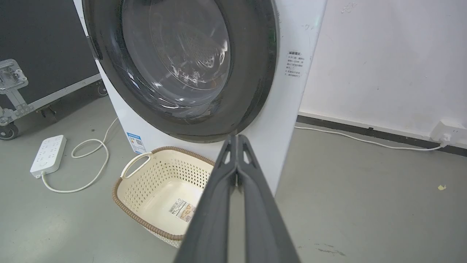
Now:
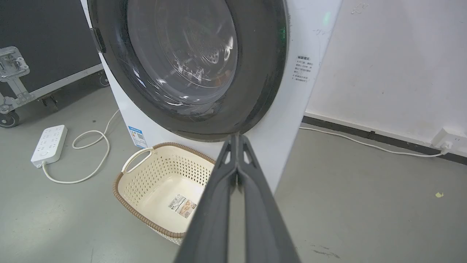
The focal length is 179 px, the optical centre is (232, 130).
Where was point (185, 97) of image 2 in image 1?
[180, 100]
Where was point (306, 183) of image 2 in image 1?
[307, 182]
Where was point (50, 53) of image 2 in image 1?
[48, 65]
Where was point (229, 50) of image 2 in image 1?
[224, 53]
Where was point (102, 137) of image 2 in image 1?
[101, 145]
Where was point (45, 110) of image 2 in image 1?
[43, 121]
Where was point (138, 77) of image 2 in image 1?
[133, 80]
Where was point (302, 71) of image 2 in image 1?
[294, 67]
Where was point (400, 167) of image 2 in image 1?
[401, 162]
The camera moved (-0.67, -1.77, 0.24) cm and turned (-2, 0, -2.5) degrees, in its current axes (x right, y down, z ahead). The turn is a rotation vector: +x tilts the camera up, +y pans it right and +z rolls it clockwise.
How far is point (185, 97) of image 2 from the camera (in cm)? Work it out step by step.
Match in image 1: (180, 100)
Lens distortion: small
Without the rotation = (180, 100) rotated by (2, 0, 2.5) degrees = (181, 91)
Shift in y = 91 - 97 = -6 px, too small to triangulate
Depth ≈ 50.5 cm
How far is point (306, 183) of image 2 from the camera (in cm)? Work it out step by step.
Match in image 1: (307, 182)
Lens distortion: small
Without the rotation = (307, 182) rotated by (2, 0, 2.5) degrees = (304, 178)
Shift in y = 178 - 183 = -5 px, too small to triangulate
Depth ≈ 69.6 cm
